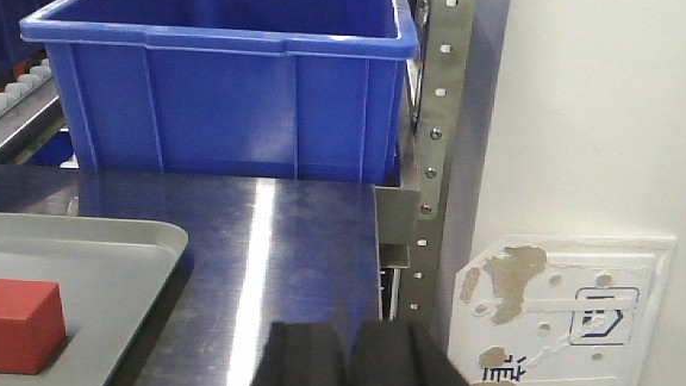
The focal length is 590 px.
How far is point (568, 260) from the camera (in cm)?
86.6
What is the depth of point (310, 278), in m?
0.418
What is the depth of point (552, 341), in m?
0.911
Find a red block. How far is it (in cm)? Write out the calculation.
Pixel: (12, 327)
Opposite edges: (15, 279), (15, 373)
Size in pixels = 373 - 279 = 94 px
Physical size ~ 5.0 cm
Depth = focal length * physical size / size in pixels = 590 * 5.0 / 94 = 31.4 cm
